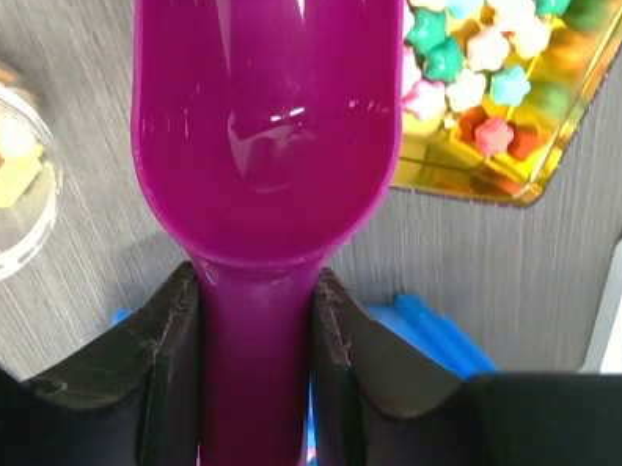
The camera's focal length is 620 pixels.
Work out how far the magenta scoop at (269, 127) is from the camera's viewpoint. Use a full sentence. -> The magenta scoop at (269, 127) is at a depth of 4.6 inches.
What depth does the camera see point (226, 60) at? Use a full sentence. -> Point (226, 60) has a depth from the camera of 4.5 inches.
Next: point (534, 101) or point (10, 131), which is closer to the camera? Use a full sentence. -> In the depth comparison of point (534, 101) and point (10, 131), the closer one is point (10, 131).
